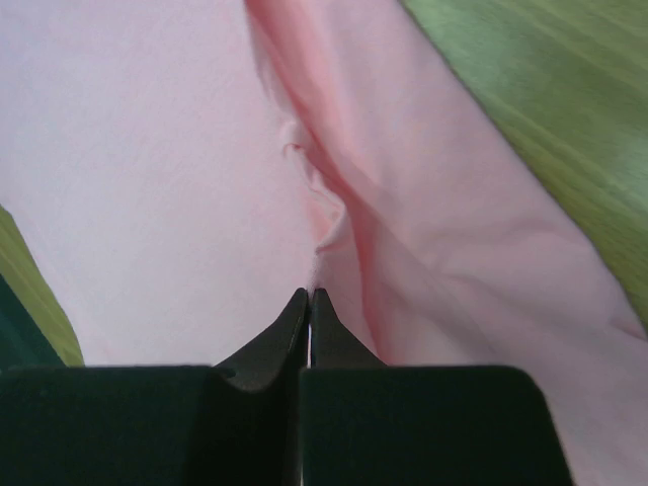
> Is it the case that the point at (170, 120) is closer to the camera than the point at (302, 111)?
No
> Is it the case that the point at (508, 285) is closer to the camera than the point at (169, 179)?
Yes
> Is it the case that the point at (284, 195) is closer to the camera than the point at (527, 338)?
No
